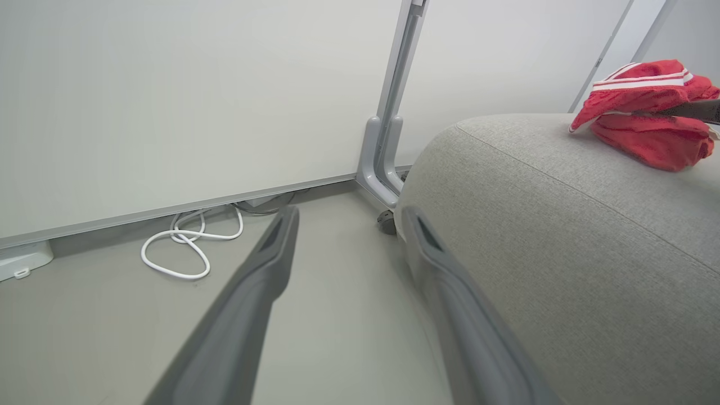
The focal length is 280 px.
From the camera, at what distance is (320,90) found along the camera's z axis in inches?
22.37

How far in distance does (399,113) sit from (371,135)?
0.320 feet

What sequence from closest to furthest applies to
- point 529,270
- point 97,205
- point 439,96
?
point 529,270, point 97,205, point 439,96

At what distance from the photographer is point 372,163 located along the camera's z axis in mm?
760

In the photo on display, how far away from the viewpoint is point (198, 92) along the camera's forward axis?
448mm

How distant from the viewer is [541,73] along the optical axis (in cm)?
98.0

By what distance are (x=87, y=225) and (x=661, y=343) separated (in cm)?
79.3

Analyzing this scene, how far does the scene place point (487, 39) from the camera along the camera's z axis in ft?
2.415

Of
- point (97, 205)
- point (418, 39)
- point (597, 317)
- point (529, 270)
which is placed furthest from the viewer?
point (418, 39)

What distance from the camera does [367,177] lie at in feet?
2.483

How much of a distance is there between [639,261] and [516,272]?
0.120 meters

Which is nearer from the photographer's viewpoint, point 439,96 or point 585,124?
point 585,124

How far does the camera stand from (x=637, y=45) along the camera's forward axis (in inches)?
41.12

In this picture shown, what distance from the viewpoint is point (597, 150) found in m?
0.347

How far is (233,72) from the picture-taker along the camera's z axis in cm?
46.1

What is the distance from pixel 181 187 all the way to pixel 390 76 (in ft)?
1.664

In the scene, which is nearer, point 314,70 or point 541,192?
point 541,192

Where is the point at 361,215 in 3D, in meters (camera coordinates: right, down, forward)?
(0.005, 0.059, 0.742)

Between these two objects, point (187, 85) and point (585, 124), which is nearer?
point (585, 124)

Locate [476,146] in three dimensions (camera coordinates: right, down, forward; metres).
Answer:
(0.167, -0.067, 0.392)

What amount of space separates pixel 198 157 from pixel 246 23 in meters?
0.249

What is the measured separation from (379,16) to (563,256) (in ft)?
1.727

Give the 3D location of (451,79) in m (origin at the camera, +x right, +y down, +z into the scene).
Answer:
(0.254, -0.315, 0.754)
